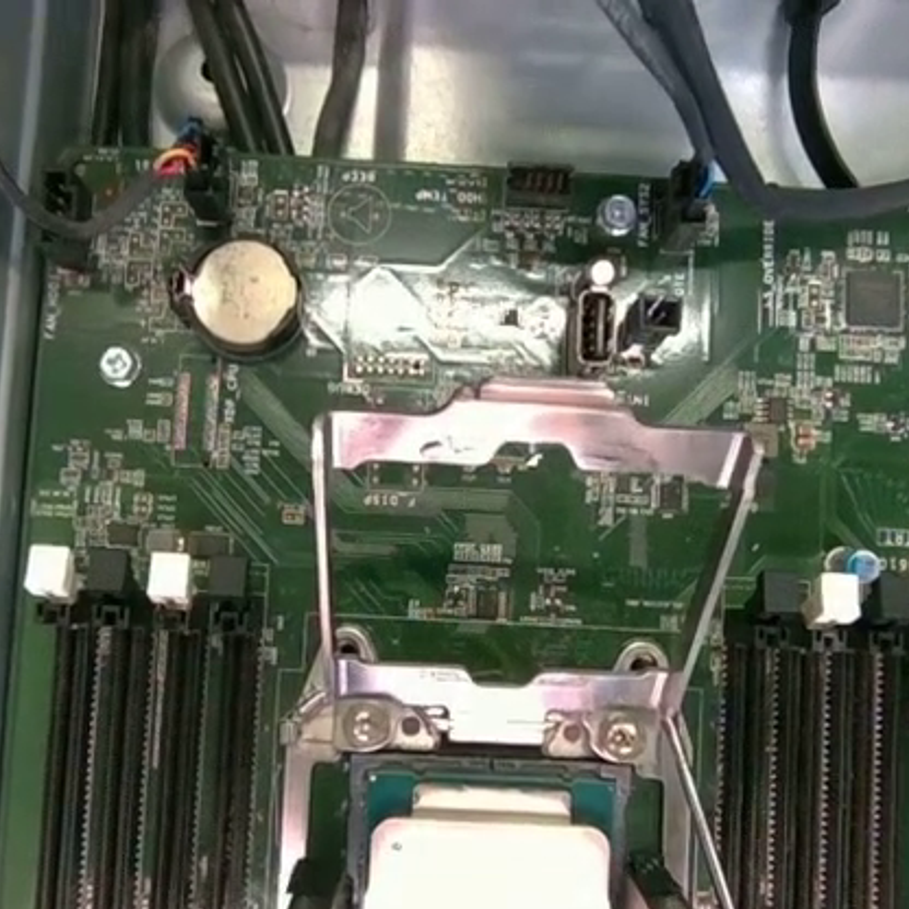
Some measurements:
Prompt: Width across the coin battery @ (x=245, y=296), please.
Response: 0.9 inches.

